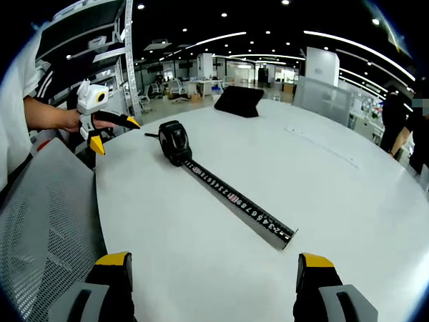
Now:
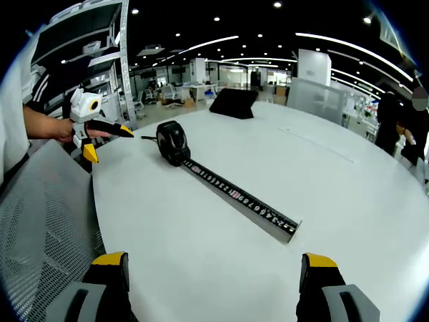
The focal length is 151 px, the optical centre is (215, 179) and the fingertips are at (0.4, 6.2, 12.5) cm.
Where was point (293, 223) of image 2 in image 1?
[289, 231]
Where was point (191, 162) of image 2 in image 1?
[192, 162]
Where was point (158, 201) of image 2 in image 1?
[158, 201]
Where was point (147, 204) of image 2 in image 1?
[148, 203]
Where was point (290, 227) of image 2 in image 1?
[286, 235]
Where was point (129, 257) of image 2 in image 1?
[132, 257]
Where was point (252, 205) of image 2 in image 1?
[250, 209]
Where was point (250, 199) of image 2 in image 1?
[248, 204]
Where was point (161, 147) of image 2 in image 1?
[163, 147]
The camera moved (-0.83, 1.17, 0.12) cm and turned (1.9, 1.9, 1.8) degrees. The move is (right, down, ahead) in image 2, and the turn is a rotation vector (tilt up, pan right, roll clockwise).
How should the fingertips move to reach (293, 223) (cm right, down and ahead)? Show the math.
Match in image 1: (289, 231)
Lens distortion: large, but it has little effect on this depth
Corrected for the turn = (289, 231) rotated by (-1.9, -1.9, -1.8) degrees = (285, 234)
Disparity in y = 234 - 223 = 11 px
Pixels from centre = 234 - 179 = 55 px
Depth = (focal length * move down - pixels from centre * move ahead) / disparity = (151 * 1.17 - 55 * 0.12) / 11 = (176.67 - 6.6) / 11 = 170.07 / 11 = 15.5 cm
Right of the camera ~ 9.1 cm
Down from the camera ~ 5.2 cm
From the fingertips = (right, down, depth) - fingertips = (9.1, 5.2, 15.5) - (0.4, 6.2, 12.5) = (8.7, -1.0, 3.0) cm
Between the fingers? no
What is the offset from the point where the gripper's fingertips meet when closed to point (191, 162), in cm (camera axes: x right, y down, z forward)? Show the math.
Match in image 1: (192, 162)
Lens distortion: small
Corrected for the turn = (192, 162) rotated by (-1.9, -1.9, -1.8) degrees = (186, 168)
Disparity in y = 168 - 162 = 6 px, too small to triangulate
Estimated depth ~ 29.1 cm
Right of the camera ~ -4.8 cm
Down from the camera ~ -3.3 cm
From the fingertips = (right, down, depth) - fingertips = (-4.8, -3.3, 29.1) - (0.4, 6.2, 12.5) = (-5.2, -9.5, 16.6) cm
Between the fingers? no
